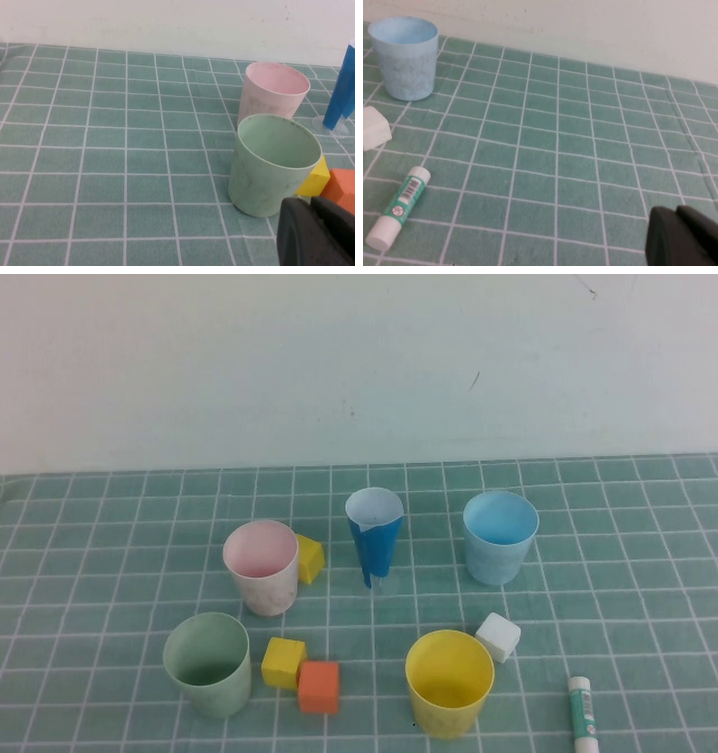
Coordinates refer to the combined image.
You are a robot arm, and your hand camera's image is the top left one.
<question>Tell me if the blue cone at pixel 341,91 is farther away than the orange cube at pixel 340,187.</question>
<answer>Yes</answer>
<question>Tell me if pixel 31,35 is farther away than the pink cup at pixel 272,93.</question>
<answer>Yes</answer>
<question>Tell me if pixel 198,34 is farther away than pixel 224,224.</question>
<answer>Yes</answer>
